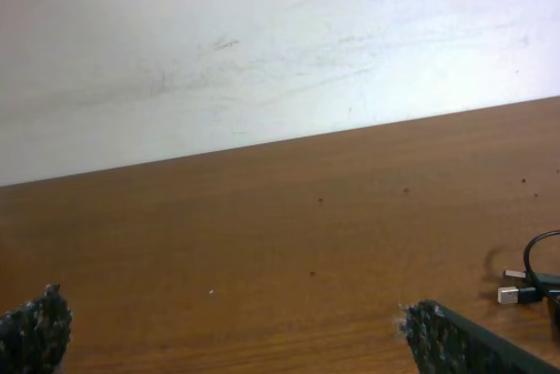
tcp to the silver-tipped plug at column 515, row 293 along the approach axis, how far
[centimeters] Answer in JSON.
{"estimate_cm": 14.2}
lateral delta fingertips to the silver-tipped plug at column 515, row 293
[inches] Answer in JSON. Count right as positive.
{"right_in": 8.2}
